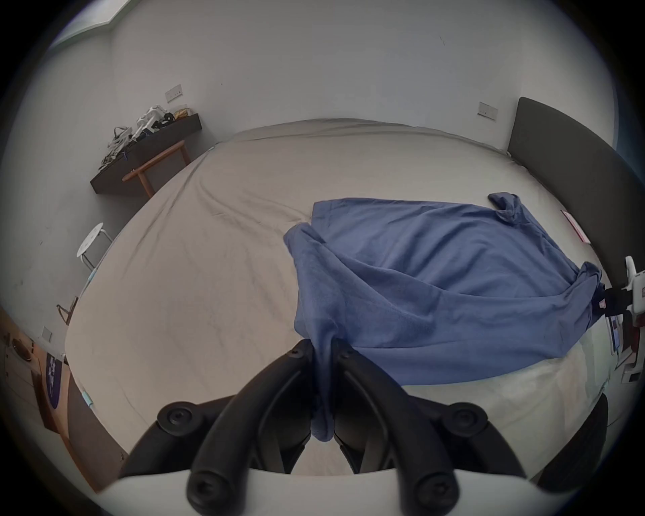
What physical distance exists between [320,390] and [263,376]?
3.5cm

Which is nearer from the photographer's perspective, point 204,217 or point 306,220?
point 306,220

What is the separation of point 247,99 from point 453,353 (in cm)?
147.4

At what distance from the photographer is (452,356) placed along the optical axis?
15.7 centimetres

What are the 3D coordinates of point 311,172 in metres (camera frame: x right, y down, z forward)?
(-0.030, -0.235, 0.481)

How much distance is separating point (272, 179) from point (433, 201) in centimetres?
40.6

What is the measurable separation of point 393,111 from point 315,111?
0.477m

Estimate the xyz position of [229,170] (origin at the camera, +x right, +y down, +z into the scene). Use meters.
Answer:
(-0.318, -0.303, 0.558)

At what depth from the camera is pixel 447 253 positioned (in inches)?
10.26

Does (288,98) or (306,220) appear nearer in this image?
(306,220)

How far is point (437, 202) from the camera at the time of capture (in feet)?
1.185

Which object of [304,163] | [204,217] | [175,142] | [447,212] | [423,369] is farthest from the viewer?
[175,142]

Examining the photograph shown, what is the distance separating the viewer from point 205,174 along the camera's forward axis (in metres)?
0.566

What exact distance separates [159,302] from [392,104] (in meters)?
1.366

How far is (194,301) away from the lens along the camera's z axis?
246mm

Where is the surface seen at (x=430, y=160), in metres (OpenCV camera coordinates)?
(0.372, -0.341, 0.535)

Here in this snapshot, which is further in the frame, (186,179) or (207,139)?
(207,139)

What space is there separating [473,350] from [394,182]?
40.0 centimetres

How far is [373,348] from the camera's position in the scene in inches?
6.72

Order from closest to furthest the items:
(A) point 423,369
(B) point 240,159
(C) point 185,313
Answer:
(A) point 423,369
(C) point 185,313
(B) point 240,159

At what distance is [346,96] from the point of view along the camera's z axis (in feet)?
2.810

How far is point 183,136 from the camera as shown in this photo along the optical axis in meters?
0.863

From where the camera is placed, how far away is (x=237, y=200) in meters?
0.417
